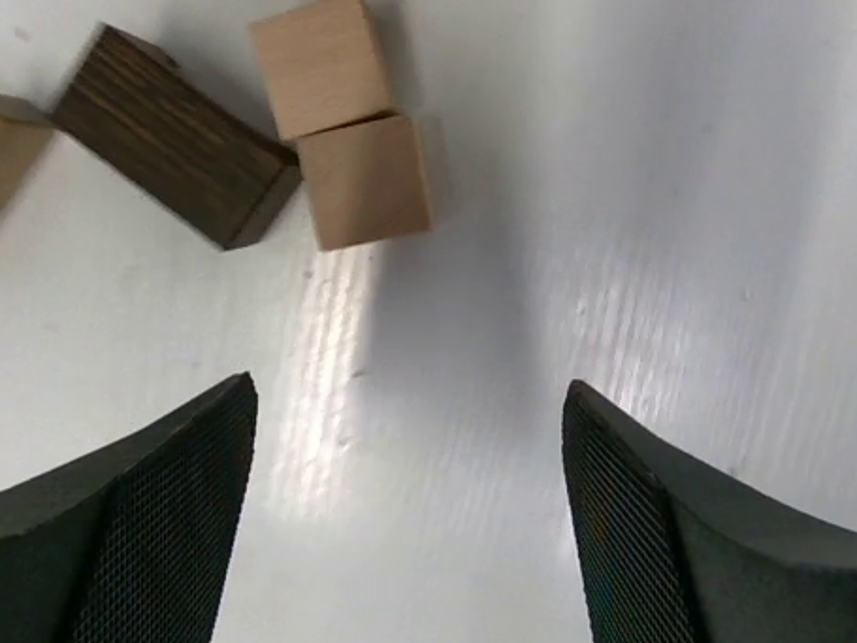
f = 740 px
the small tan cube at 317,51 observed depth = 184mm
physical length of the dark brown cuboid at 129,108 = 62mm
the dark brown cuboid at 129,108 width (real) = 29mm
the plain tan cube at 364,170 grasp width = 31mm
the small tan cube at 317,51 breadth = 30mm
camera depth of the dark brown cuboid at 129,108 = 190mm
